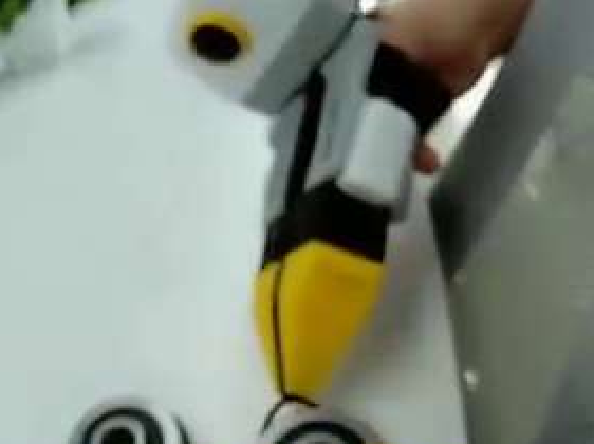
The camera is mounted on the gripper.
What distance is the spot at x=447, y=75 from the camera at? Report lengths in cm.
20.5 centimetres

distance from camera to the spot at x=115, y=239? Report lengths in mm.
244 millimetres

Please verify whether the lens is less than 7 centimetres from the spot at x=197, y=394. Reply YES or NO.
NO

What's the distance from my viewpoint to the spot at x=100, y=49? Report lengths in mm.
679 millimetres

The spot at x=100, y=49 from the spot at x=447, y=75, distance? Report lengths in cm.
66.5 centimetres

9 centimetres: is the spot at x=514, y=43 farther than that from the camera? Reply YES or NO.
YES

